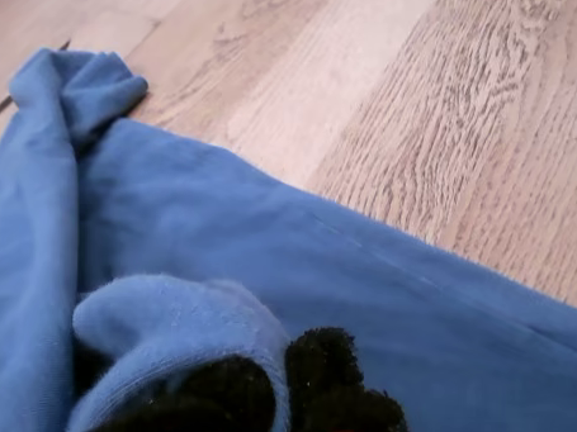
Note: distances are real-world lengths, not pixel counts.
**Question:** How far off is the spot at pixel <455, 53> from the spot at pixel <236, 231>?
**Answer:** 14.0 centimeters

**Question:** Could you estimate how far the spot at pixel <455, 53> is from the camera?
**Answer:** 22.0 centimeters

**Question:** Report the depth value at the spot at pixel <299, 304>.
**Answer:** 16.9 centimeters

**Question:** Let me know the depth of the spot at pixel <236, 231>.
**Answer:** 19.2 centimeters

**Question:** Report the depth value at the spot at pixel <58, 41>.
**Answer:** 34.2 centimeters

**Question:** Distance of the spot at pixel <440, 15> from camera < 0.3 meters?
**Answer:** Yes

